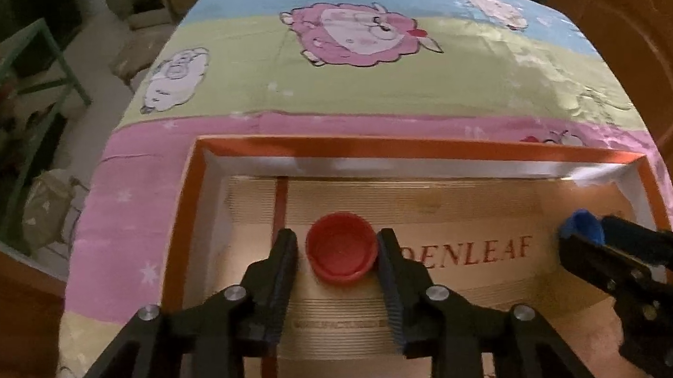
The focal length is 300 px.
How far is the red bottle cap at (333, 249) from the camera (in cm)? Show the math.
Actual size ~ 2.9 cm
Opposite edges: (307, 255), (376, 240)
Size in the image = sqrt((376 - 307)**2 + (255 - 240)**2) = 71 px
Depth = focal length * actual size / size in the image = 300 * 2.9 / 71 = 12.3 cm
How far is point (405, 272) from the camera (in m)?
0.089
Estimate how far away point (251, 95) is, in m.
0.183
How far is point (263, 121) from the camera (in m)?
0.170
